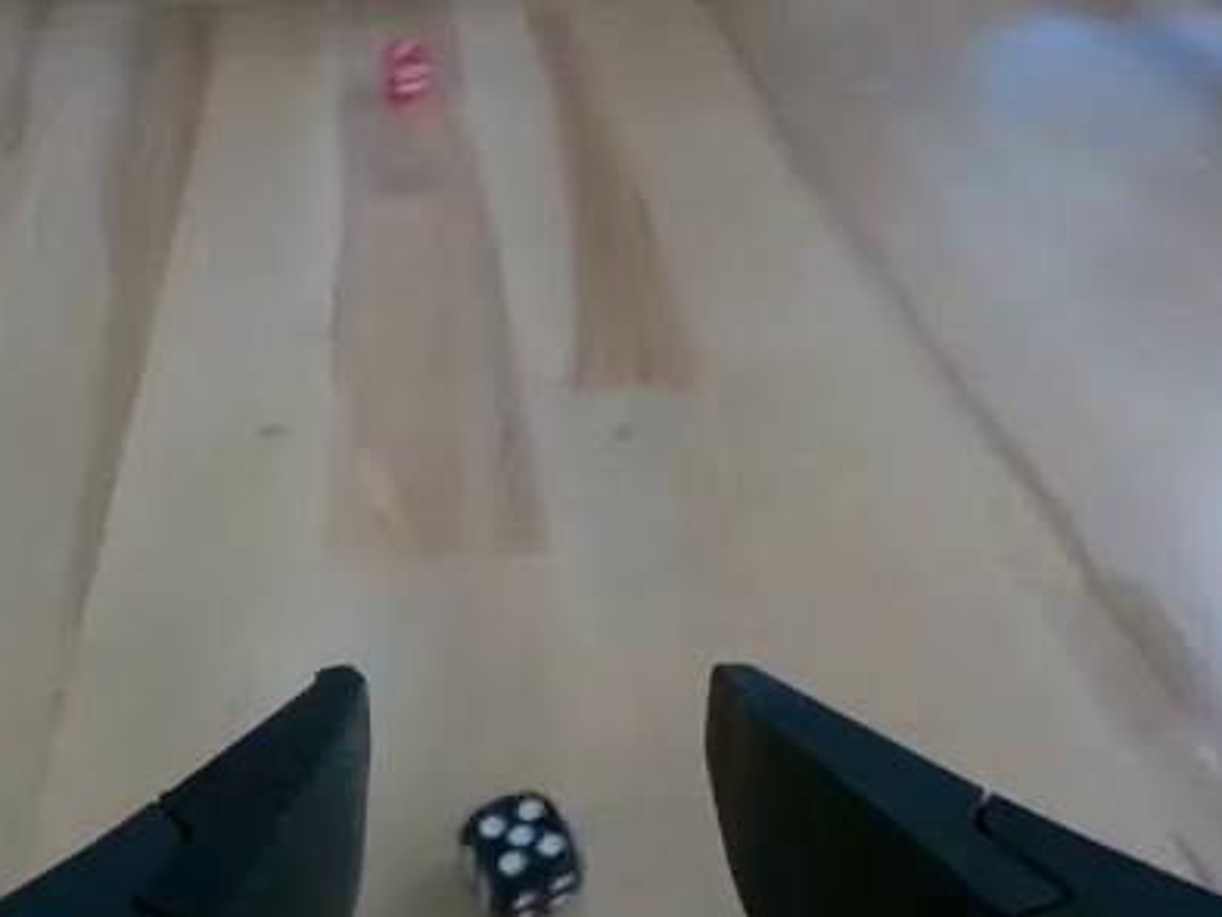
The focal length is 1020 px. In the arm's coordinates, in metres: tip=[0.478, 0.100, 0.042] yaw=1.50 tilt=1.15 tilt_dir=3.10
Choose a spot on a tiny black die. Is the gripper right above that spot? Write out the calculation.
Tiny black die: pixel (520, 862)
Spot straight below the gripper: (559, 913)
Error right in the image ≈ -0.005 m
Error up in the image ≈ 0.006 m
Image right, in the arm's axes = (cos(yaw), sin(yaw)) = (cos(1.50), sin(1.50)) = (0.071, 0.997)
Image up, in the arm's axes = (-sin(yaw), cos(yaw)) = (-0.997, 0.071)
Move = error right × image right + error up × image up = -0.005 × (0.071, 0.997) + 0.006 × (-0.997, 0.071) = (-0.006, -0.005) m
Goal = tip + move = (0.478, 0.100) + (-0.006, -0.005) = (0.472, 0.095) m
Length of the move = √((-0.006)² + (-0.005)²) = 0.008 m
Lined up (within 0.02 m)? 0.008 < 0.02, so yes
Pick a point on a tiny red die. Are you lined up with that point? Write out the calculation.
Tiny red die: pixel (405, 66)
Spot straight below the gripper: (559, 913)
Error right in the image ≈ -0.033 m
Error up in the image ≈ 0.287 m
Image right, in the arm's axes = (cos(yaw), sin(yaw)) = (cos(1.50), sin(1.50)) = (0.071, 0.997)
Image up, in the arm's axes = (-sin(yaw), cos(yaw)) = (-0.997, 0.071)
Move = error right × image right + error up × image up = -0.033 × (0.071, 0.997) + 0.287 × (-0.997, 0.071) = (-0.288, -0.013) m
Goal = tip + move = (0.478, 0.100) + (-0.288, -0.013) = (0.190, 0.087) m
Length of the move = √((-0.288)² + (-0.013)²) = 0.288 m
Lined up (within 0.02 m)? 0.288 ≥ 0.02, so no
